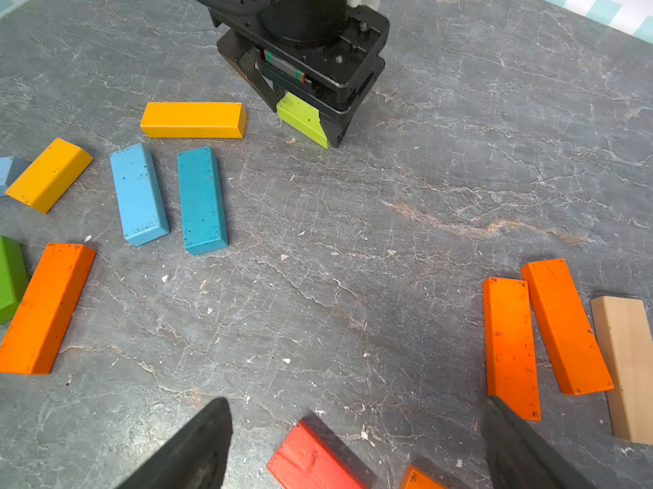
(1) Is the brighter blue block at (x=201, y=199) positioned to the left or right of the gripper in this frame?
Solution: I'm going with left.
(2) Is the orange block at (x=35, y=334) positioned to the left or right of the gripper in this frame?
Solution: I'm going with left.
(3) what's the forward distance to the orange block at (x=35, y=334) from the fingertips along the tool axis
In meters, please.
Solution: About 0.097 m along the axis.
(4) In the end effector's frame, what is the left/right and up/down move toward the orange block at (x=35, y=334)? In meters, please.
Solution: It's 0.228 m to the left and 0.052 m down.
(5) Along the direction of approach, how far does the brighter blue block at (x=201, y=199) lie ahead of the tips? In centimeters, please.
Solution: I'd say 17.5 cm.
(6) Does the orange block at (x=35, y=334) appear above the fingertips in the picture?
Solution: Yes.
